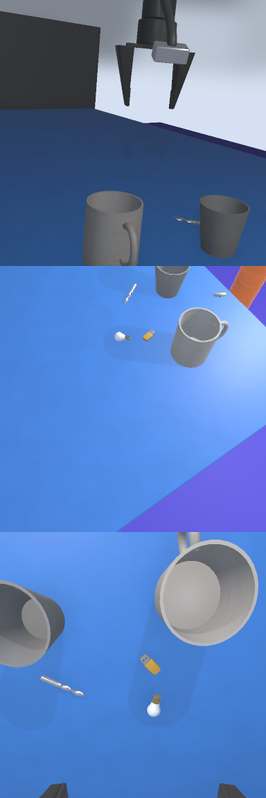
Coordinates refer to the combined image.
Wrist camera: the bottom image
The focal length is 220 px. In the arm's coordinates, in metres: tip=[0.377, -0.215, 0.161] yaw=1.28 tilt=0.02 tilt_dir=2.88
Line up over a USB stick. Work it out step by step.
USB stick: at (150, 664)
Where the gripper would land: (142, 660)
Gap right in the image ≈ 0.012 m
Gap up in the image ≈ -0.006 m
Image right, in the arm's axes = (cos(yaw), sin(yaw)) = (cos(1.28), sin(1.28)) = (0.287, 0.958)
Image up, in the arm's axes = (-sin(yaw), cos(yaw)) = (-0.958, 0.287)
Move = gap right × image right + gap up × image up = 0.012 × (0.287, 0.958) + (-0.006) × (-0.958, 0.287) = (0.009, 0.010) m
Target = tip + move = (0.377, -0.215) + (0.009, 0.010) = (0.386, -0.205) m
Distance to move = √(0.009² + 0.010²) = 0.013 m
Lined up before the move (within 0.02 m)? 0.013 < 0.02, so yes
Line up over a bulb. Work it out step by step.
Bulb: at (154, 706)
Where the gripper would land: (142, 660)
Gap right in the image ≈ 0.018 m
Gap up in the image ≈ -0.069 m
Image right, in the arm's axes = (cos(yaw), sin(yaw)) = (cos(1.28), sin(1.28)) = (0.287, 0.958)
Image up, in the arm's axes = (-sin(yaw), cos(yaw)) = (-0.958, 0.287)
Move = gap right × image right + gap up × image up = 0.018 × (0.287, 0.958) + (-0.069) × (-0.958, 0.287) = (0.071, -0.003) m
Target = tip + move = (0.377, -0.215) + (0.071, -0.003) = (0.448, -0.218) m
Distance to move = √(0.071² + (-0.003)²) = 0.071 m
Lined up before the move (within 0.02 m)? 0.071 ≥ 0.02, so no
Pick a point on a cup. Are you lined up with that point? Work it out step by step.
Cup: at (12, 622)
Where the gripper would land: (142, 660)
Gap right in the image ≈ -0.167 m
Gap up in the image ≈ 0.055 m
Image right, in the arm's axes = (cos(yaw), sin(yaw)) = (cos(1.28), sin(1.28)) = (0.287, 0.958)
Image up, in the arm's axes = (-sin(yaw), cos(yaw)) = (-0.958, 0.287)
Move = gap right × image right + gap up × image up = -0.167 × (0.287, 0.958) + 0.055 × (-0.958, 0.287) = (-0.101, -0.144) m
Target = tip + move = (0.377, -0.215) + (-0.101, -0.144) = (0.276, -0.359) m
Distance to move = √((-0.101)² + (-0.144)²) = 0.176 m
Lined up (within 0.02 m)? 0.176 ≥ 0.02, so no
